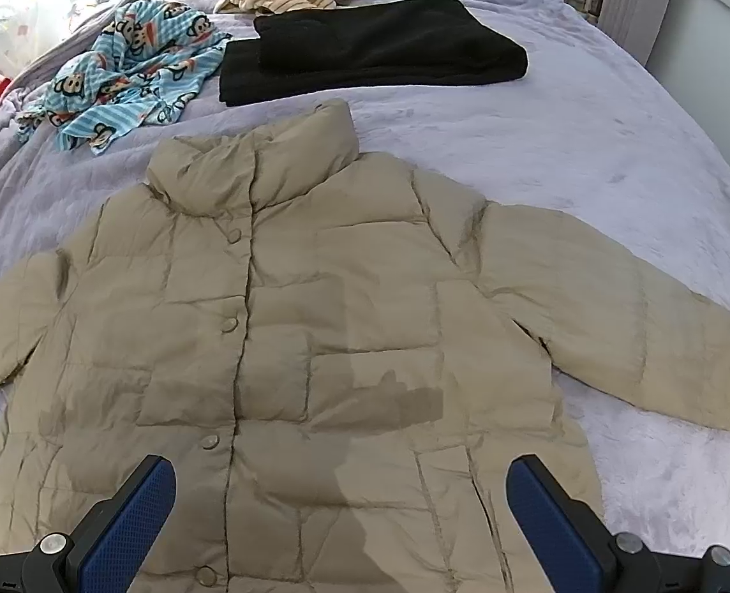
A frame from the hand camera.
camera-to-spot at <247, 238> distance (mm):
375
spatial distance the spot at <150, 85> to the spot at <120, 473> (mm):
656
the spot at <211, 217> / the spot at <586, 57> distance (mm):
820
